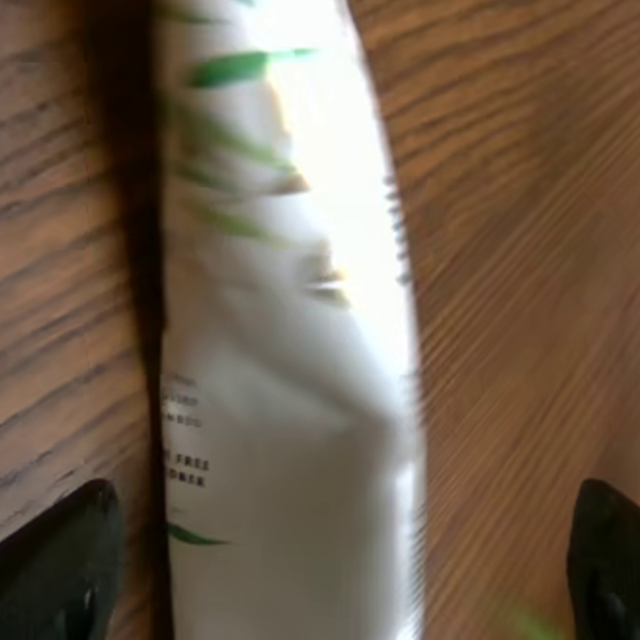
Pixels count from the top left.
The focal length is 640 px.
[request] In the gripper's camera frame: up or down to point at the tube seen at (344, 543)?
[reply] down
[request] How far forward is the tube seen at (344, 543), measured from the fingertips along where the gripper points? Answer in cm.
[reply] 2.1 cm
